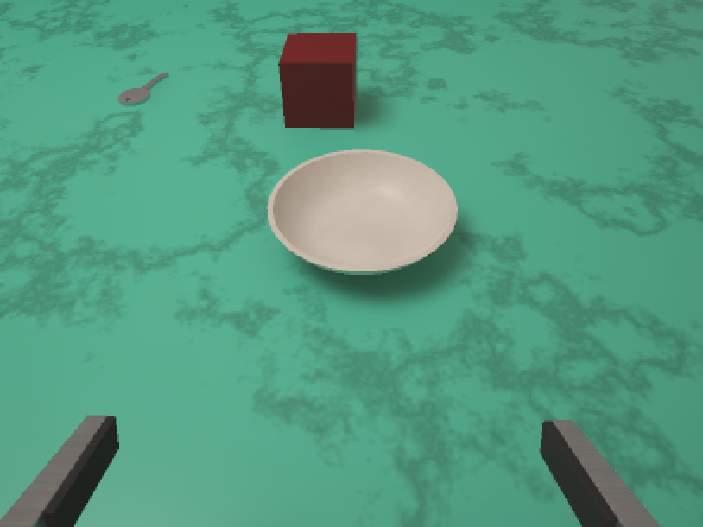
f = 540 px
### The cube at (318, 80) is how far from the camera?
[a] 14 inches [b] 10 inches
a

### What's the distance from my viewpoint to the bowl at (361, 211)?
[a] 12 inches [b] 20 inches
a

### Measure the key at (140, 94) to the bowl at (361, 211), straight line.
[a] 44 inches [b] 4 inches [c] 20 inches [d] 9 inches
d

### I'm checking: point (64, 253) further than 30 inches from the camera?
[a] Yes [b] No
b

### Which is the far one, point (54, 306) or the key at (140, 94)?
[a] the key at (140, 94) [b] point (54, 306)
a

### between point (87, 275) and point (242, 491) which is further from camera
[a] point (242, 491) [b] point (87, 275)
b

